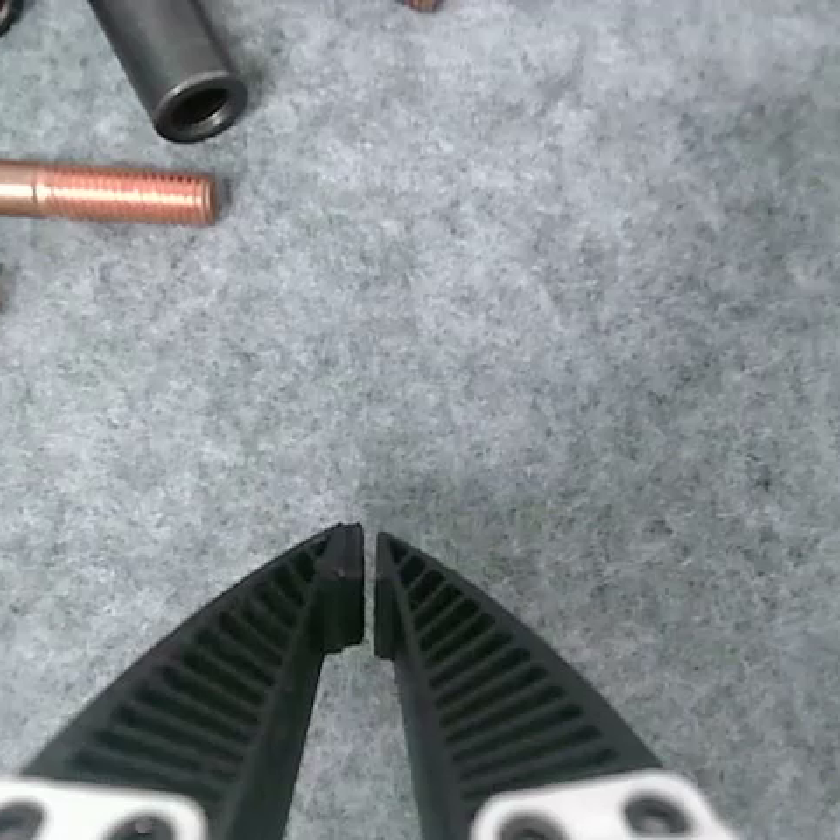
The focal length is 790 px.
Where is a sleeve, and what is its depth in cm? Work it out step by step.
Position in the image: (172, 67)
Edges: (128, 80), (220, 32)
Size in the image = sqrt((220 - 128)^2 + (80 - 32)^2) = 104 px
Actual size: about 1.8 cm
Depth = focal length * actual size / size in the image = 790 * 1.8 / 104 = 13.7 cm
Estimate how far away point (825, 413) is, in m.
0.142
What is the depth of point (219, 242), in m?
0.145
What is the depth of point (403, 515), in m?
0.140
